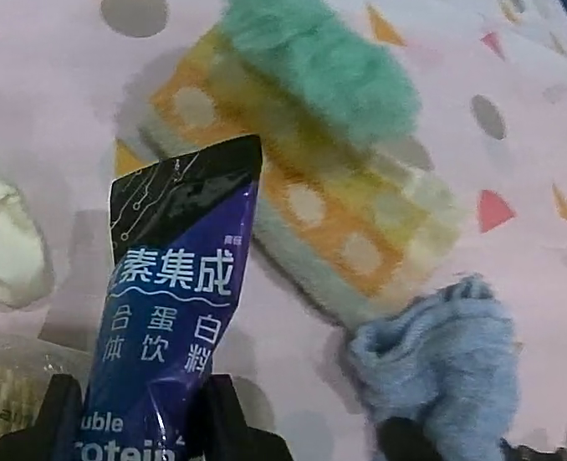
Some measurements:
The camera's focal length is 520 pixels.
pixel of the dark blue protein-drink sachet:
[167, 327]
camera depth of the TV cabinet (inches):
not in the image
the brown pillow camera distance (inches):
not found
